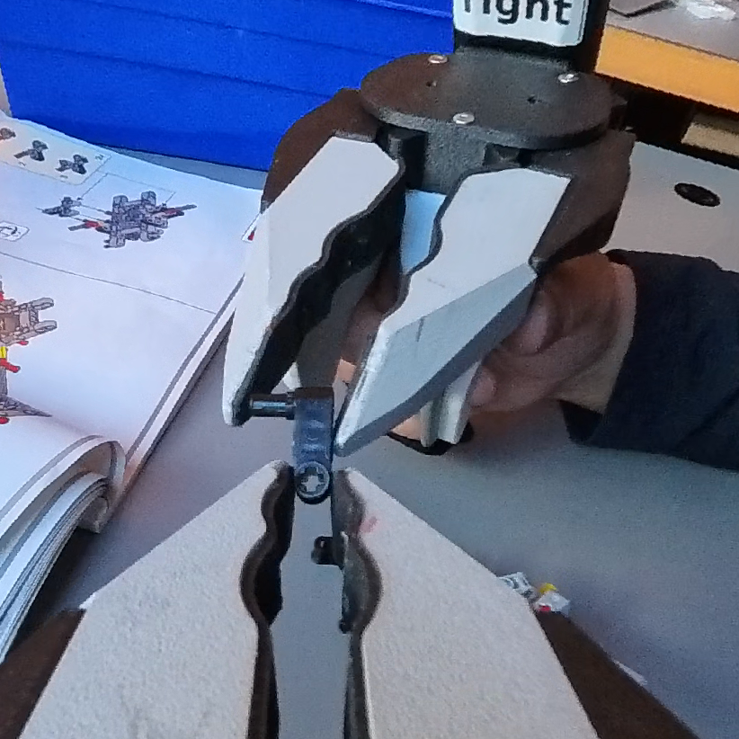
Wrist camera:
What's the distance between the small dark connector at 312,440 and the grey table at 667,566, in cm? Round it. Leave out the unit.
20

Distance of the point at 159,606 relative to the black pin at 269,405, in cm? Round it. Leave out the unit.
7

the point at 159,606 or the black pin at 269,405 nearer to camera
point at 159,606

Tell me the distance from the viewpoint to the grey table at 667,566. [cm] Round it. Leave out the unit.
29

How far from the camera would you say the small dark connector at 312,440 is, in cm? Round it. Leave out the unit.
14

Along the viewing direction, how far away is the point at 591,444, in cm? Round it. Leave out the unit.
34

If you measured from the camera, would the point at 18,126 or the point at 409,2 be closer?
point at 18,126

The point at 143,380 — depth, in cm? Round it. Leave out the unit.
31

